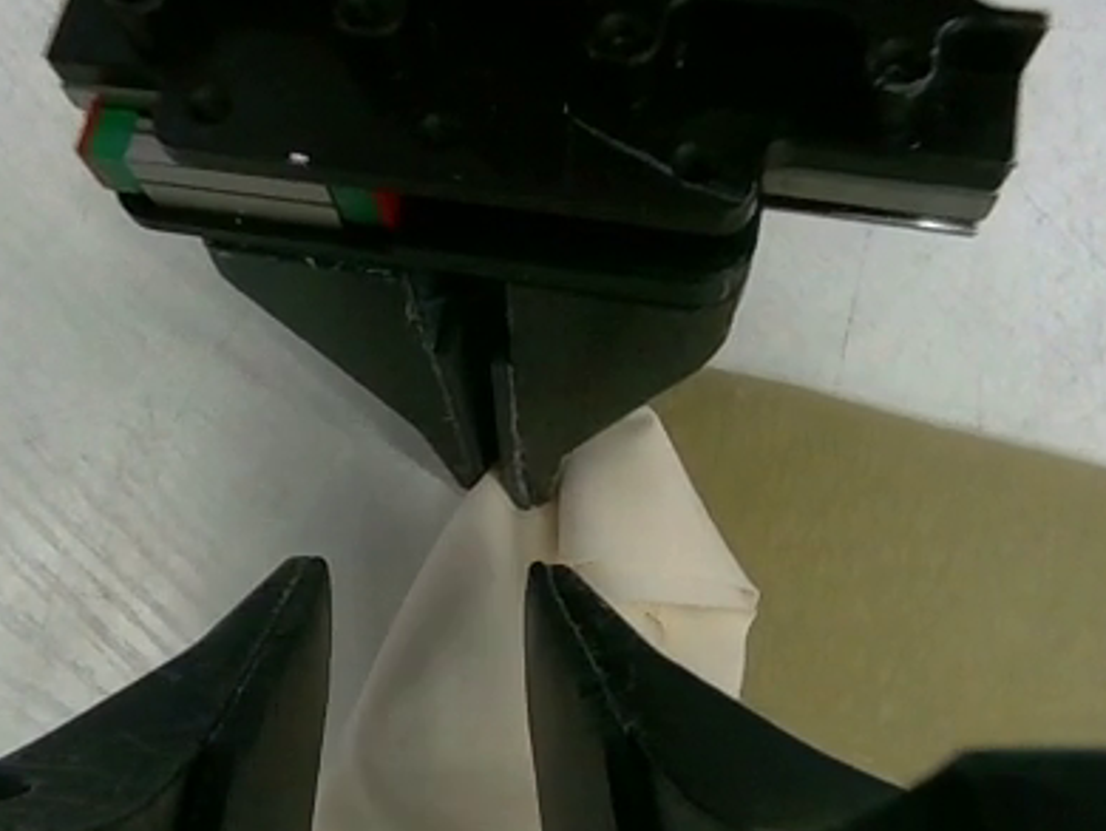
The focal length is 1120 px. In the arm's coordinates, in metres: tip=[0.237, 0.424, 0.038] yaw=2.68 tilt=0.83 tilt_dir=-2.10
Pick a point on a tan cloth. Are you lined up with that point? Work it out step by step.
Tan cloth: at (965, 588)
Spot straight below the gripper: (393, 532)
Gap right in the image ≈ 0.100 m
Gap up in the image ≈ -0.010 m
Image right, in the arm's axes = (cos(yaw), sin(yaw)) = (cos(2.68), sin(2.68)) = (-0.895, 0.445)
Image up, in the arm's axes = (-sin(yaw), cos(yaw)) = (-0.445, -0.895)
Move = gap right × image right + gap up × image up = 0.100 × (-0.895, 0.445) + (-0.010) × (-0.445, -0.895) = (-0.085, 0.053) m
Goal = tip + move = (0.237, 0.424) + (-0.085, 0.053) = (0.152, 0.477) m
Length of the move = √((-0.085)² + 0.053²) = 0.100 m
Lined up (within 0.02 m)? 0.100 ≥ 0.02, so no
